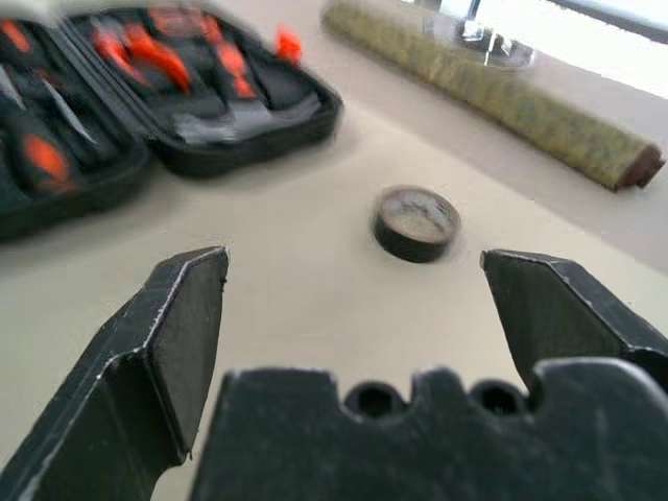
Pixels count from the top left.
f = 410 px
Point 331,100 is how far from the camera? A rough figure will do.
In camera coordinates, point 331,100 has a depth of 31 cm.

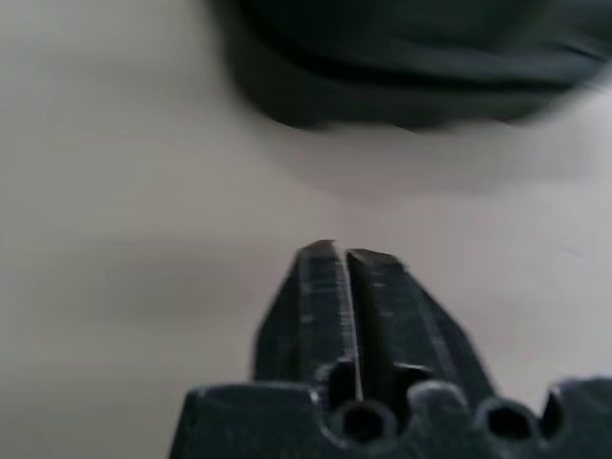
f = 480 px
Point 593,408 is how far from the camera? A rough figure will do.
In camera coordinates, point 593,408 has a depth of 6 cm.

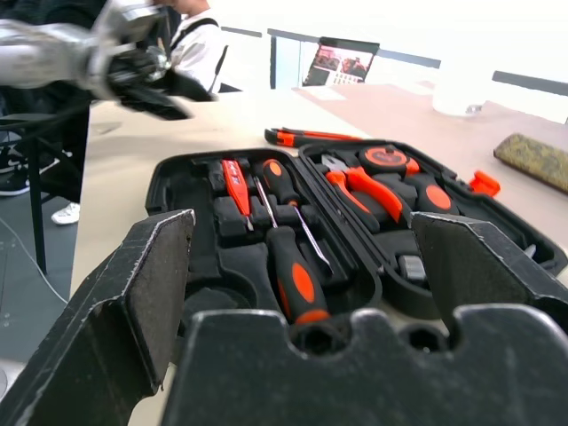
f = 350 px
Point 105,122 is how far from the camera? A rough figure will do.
In camera coordinates, point 105,122 has a depth of 54 cm.

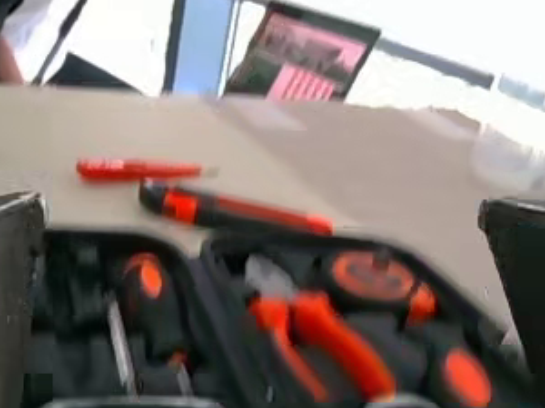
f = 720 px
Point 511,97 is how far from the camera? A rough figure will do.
In camera coordinates, point 511,97 has a depth of 67 cm.

